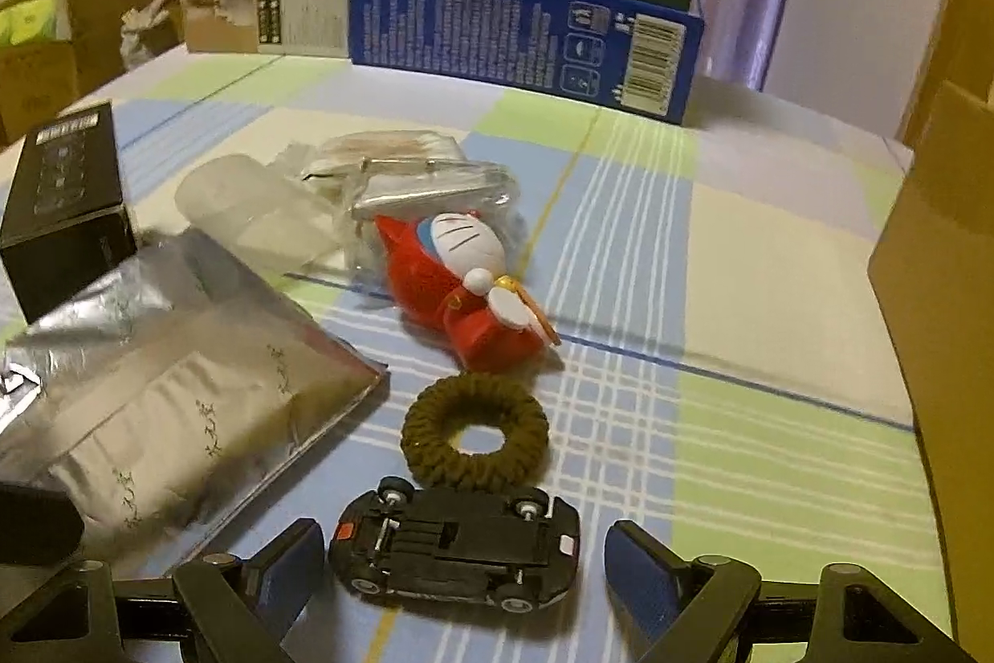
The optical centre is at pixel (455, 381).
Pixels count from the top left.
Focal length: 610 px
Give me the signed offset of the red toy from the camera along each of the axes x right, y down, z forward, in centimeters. (-0.6, -4.3, 20.9)
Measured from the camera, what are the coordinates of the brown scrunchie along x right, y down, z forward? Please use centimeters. (-0.1, 0.5, 19.7)
